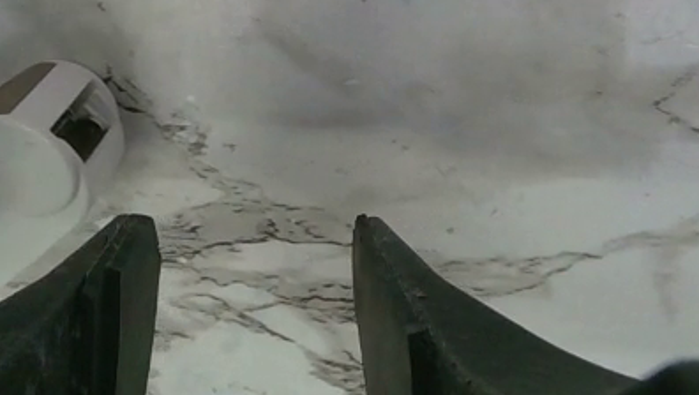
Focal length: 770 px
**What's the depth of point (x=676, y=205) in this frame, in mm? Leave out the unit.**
172

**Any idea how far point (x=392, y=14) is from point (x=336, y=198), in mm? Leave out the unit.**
48

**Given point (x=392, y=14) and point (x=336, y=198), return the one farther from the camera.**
point (x=336, y=198)

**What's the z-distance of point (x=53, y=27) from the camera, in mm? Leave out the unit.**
167

